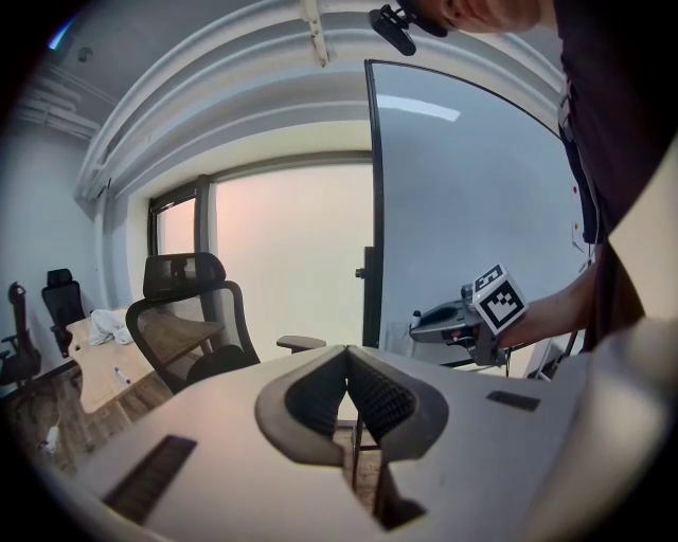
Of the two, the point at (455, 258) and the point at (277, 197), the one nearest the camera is the point at (455, 258).
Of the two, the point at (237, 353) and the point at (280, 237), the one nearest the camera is the point at (237, 353).
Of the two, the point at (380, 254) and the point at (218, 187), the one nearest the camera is the point at (380, 254).
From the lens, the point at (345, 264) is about 103 centimetres away.
